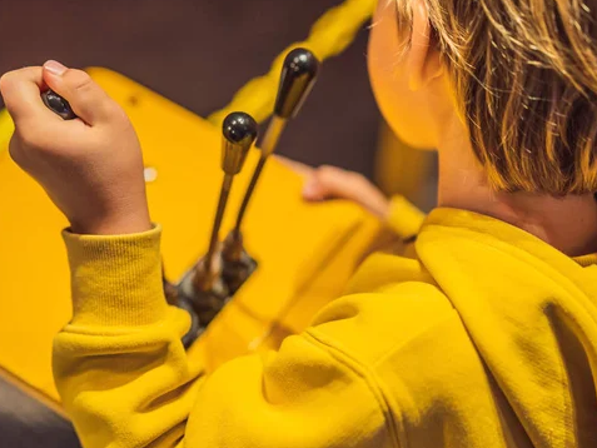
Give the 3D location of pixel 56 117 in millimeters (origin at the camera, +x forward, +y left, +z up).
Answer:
(467, 138, 61)

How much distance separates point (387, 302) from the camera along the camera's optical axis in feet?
1.58

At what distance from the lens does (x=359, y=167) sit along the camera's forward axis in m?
1.22

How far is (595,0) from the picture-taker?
403 millimetres

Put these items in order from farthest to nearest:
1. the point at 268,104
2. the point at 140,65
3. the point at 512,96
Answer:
1. the point at 140,65
2. the point at 268,104
3. the point at 512,96

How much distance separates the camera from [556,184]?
497 millimetres

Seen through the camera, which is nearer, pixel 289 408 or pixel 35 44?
pixel 289 408

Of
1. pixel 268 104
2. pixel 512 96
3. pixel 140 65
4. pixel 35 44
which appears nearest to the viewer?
pixel 512 96

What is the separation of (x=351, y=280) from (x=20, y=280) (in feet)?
0.89

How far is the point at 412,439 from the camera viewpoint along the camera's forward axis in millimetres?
467

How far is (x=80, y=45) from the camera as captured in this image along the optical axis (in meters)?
1.11

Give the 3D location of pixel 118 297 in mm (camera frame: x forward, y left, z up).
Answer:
(515, 114, -46)

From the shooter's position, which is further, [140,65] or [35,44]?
[140,65]

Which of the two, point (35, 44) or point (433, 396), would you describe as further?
point (35, 44)

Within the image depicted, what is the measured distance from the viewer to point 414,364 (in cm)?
46

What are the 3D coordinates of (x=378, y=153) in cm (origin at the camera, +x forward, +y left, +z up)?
(122, -12, 10)

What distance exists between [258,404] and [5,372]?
10.0 inches

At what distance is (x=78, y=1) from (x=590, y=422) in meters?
0.95

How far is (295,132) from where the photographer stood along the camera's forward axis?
47.9 inches

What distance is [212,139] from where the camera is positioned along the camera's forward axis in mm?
771

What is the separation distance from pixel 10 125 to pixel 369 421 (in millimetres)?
312

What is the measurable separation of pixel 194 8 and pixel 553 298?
3.12 feet

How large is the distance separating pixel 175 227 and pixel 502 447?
0.35 m
